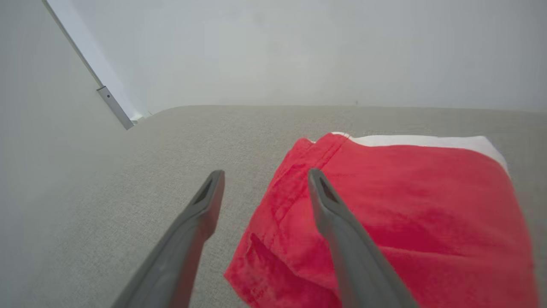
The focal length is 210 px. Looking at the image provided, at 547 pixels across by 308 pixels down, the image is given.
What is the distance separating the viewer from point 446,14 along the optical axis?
1.136 ft

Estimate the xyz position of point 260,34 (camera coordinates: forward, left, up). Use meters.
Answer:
(0.514, 0.030, 0.294)

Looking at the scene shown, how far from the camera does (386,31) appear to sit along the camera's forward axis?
400mm

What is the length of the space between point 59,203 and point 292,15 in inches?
20.59

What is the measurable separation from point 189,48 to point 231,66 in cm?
15.1

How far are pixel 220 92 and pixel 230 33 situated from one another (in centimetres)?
19.3

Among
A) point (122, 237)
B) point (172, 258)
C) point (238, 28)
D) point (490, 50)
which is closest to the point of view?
point (172, 258)

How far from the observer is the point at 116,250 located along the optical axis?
0.618 feet

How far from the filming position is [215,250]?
172mm

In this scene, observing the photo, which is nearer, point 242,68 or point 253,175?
point 253,175

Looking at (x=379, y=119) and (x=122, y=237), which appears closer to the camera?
(x=122, y=237)

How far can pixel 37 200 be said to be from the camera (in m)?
0.266

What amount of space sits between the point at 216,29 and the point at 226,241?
0.569 metres

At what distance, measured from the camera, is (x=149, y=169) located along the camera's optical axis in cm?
26.9

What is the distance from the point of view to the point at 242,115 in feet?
1.185

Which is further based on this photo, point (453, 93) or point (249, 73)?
point (249, 73)

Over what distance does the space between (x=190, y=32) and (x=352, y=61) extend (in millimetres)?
459

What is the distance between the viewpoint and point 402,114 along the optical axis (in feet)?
1.003

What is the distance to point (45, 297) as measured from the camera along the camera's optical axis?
0.551 ft

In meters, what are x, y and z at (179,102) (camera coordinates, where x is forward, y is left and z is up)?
(0.799, 0.354, 0.193)

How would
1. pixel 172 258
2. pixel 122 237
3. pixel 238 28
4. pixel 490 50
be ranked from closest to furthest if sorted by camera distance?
pixel 172 258, pixel 122 237, pixel 490 50, pixel 238 28

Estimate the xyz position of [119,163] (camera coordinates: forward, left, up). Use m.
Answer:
(0.294, 0.217, -0.015)

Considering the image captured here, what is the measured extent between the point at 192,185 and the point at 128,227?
0.232ft
